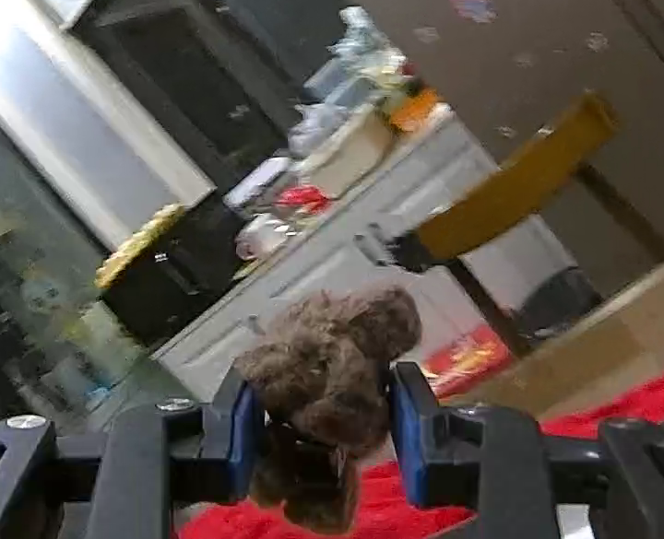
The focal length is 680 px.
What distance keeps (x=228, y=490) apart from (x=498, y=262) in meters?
1.77

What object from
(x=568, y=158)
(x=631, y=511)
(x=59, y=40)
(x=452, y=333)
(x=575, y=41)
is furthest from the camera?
(x=59, y=40)

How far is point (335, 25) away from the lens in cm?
207.5

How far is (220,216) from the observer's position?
7.485 feet

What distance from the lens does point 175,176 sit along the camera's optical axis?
7.938 feet

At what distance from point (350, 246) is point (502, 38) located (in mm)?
820

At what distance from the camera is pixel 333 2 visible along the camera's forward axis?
80.37 inches

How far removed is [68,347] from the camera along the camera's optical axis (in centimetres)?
222.5

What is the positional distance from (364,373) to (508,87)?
124.4 cm

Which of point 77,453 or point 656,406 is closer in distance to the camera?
point 77,453

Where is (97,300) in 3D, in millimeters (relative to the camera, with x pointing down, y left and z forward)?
(118, 817, 2312)

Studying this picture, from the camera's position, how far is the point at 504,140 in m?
1.32

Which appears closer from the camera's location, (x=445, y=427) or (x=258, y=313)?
(x=445, y=427)

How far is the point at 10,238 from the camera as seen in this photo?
225.7 cm

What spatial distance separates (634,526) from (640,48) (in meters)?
1.30

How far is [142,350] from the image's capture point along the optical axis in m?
2.44

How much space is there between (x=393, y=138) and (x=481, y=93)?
2.159 feet

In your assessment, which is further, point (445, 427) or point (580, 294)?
point (580, 294)

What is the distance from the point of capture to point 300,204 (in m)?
2.09

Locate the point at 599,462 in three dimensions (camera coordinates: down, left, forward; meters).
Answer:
(0.027, -0.036, 0.086)

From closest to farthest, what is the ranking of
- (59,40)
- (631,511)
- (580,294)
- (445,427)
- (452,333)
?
(631,511) → (445,427) → (580,294) → (452,333) → (59,40)

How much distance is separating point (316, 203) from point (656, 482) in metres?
1.99

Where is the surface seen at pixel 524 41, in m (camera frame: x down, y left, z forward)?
(-0.427, -0.366, 1.218)
